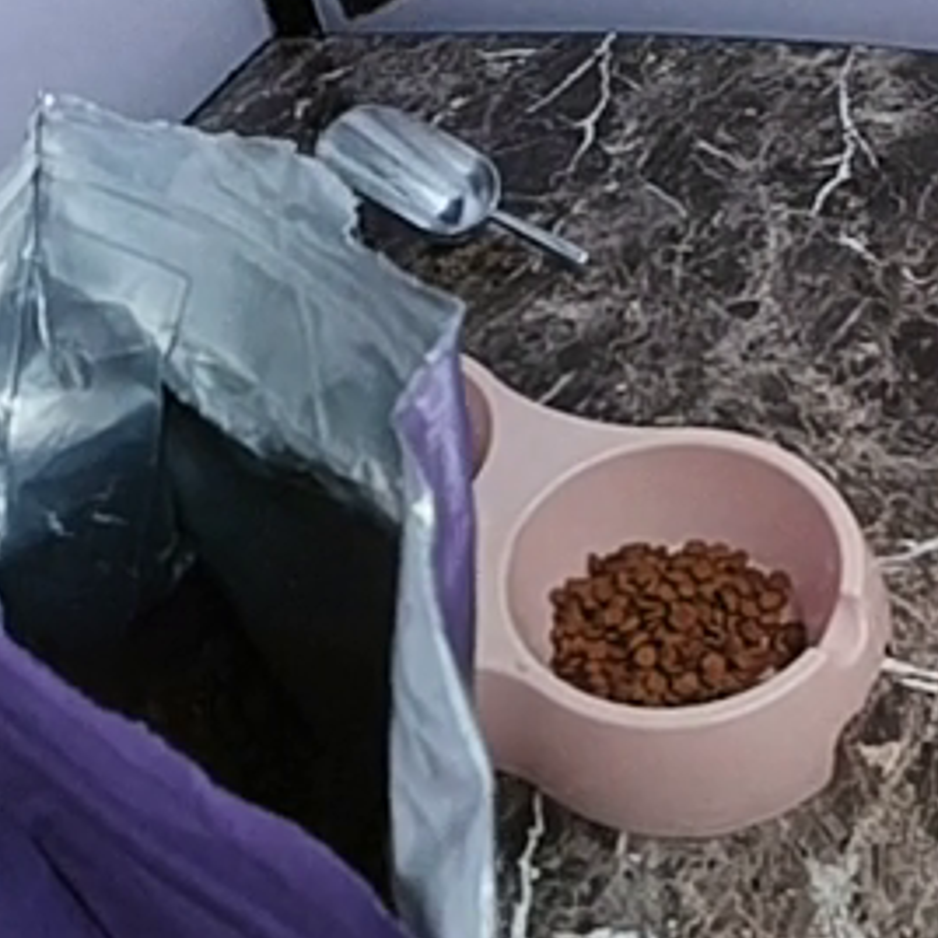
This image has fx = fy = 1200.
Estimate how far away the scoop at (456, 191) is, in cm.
68.9
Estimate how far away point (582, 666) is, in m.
0.44
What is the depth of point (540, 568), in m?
0.46
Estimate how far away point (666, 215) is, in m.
0.64
